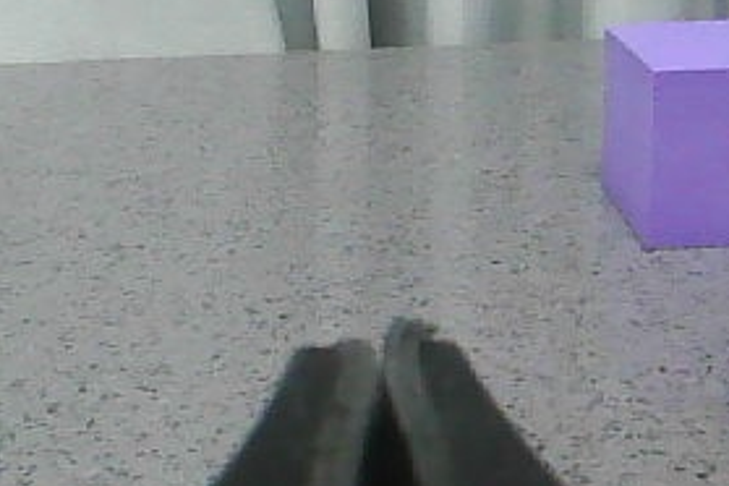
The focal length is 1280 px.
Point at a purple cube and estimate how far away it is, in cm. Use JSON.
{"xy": [722, 111], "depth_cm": 39.4}
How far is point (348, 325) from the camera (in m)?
0.367
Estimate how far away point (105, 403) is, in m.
0.329
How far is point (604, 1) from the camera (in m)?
0.670
